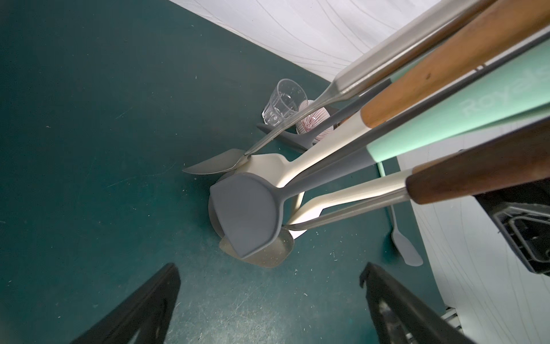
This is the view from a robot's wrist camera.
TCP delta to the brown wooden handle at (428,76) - Right 7.4 cm, up 8.2 cm, forward 3.6 cm
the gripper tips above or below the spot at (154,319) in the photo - Above
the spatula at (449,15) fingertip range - 14.2 cm
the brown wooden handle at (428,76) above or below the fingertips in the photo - Above
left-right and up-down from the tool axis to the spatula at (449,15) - Right 8.2 cm, up 10.6 cm
